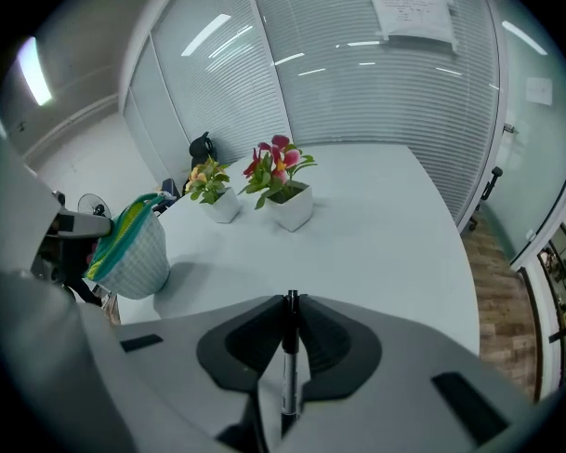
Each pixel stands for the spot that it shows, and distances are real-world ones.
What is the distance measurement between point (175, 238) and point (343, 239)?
17.31 inches

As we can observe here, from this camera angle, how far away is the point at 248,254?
0.791 feet

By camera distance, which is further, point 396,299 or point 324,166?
point 324,166

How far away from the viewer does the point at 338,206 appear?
269 millimetres

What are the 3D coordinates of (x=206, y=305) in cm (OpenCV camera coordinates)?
(-11.7, 11.9, 18.5)

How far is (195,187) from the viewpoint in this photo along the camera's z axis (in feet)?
0.87

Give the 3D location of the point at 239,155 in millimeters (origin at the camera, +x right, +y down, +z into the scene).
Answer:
(-338, -538, 994)

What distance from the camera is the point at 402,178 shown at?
286 mm

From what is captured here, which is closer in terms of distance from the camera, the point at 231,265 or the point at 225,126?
the point at 231,265

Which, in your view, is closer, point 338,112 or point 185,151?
point 338,112

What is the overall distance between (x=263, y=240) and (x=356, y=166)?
1.184 ft

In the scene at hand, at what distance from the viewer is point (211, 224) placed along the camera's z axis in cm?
35.4

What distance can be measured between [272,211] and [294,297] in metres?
0.16

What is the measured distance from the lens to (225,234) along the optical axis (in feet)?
0.99

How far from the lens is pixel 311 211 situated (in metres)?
0.26

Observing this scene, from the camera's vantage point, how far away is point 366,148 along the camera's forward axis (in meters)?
0.50

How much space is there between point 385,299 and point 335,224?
0.14m
